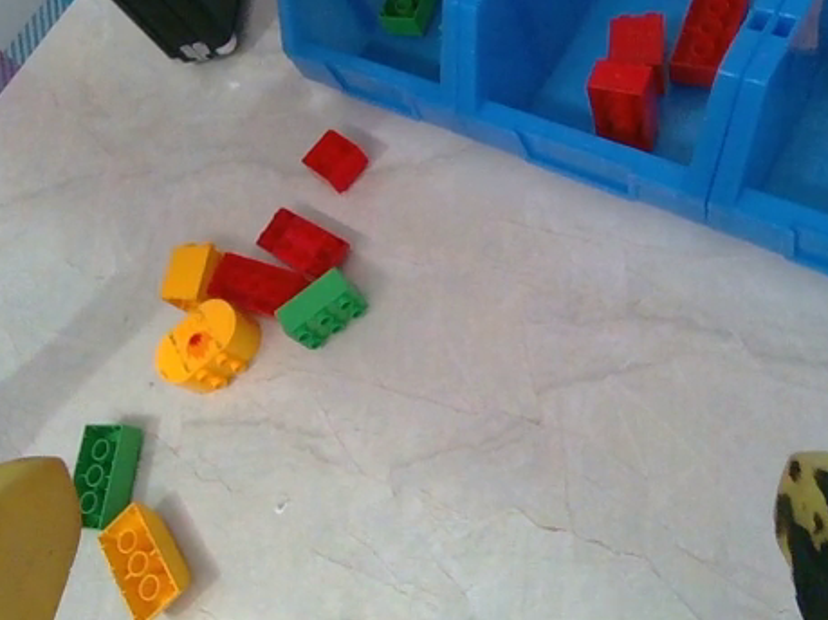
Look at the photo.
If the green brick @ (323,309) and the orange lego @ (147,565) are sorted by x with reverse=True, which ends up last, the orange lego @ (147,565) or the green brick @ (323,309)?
the orange lego
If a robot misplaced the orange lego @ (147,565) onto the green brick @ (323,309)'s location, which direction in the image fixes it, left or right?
left
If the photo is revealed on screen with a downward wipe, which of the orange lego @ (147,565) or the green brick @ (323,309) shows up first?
the green brick
